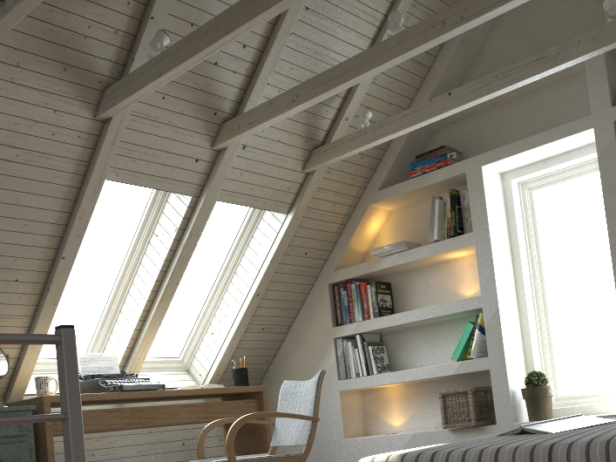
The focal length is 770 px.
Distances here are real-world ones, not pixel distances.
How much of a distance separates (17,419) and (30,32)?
181cm

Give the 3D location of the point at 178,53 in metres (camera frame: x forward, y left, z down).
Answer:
(2.92, 0.46, -0.62)

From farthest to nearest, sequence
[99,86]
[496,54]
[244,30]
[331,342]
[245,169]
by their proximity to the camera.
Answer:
[331,342] → [496,54] → [245,169] → [99,86] → [244,30]

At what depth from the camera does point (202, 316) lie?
4589 mm

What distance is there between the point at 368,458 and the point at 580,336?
2.27 m

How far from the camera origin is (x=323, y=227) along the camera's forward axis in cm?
448

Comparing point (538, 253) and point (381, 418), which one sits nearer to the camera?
point (538, 253)

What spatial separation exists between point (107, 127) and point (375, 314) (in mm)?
1851

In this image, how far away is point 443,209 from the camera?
13.6 feet

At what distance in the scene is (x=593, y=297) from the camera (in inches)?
152

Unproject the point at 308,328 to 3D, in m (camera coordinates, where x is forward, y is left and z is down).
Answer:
(4.71, 0.00, 0.60)

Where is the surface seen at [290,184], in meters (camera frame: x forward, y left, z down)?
(4.14, 0.09, -0.24)

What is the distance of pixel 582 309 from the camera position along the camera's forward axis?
388 centimetres

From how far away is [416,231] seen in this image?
176 inches

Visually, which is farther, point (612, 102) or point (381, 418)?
point (381, 418)

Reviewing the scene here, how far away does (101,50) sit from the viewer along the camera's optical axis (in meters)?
3.16

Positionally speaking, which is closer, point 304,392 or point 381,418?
point 304,392

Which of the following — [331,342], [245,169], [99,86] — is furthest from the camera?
[331,342]

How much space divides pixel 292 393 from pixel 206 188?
1.06m

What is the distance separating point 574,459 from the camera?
156 centimetres

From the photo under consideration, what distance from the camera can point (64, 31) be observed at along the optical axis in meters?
3.04

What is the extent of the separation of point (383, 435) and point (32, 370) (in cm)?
189

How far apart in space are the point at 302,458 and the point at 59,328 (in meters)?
1.72
